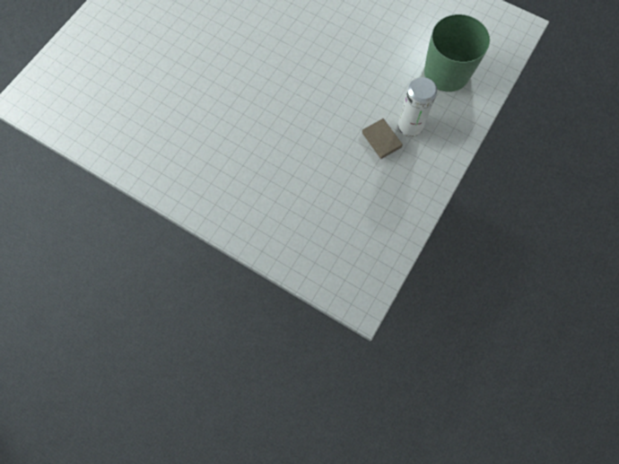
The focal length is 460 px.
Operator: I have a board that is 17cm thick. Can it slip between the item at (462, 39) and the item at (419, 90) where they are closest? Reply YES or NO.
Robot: NO
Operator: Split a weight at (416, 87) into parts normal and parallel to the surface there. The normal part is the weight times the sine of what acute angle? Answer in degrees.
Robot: 89
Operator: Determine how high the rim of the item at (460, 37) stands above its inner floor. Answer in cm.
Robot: 10
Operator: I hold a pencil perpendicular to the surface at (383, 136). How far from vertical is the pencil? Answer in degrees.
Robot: 0
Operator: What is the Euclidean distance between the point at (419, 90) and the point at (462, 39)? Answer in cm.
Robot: 24
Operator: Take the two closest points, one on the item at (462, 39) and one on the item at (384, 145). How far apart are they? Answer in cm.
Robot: 14
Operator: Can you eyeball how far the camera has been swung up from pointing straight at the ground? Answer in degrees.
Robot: 18
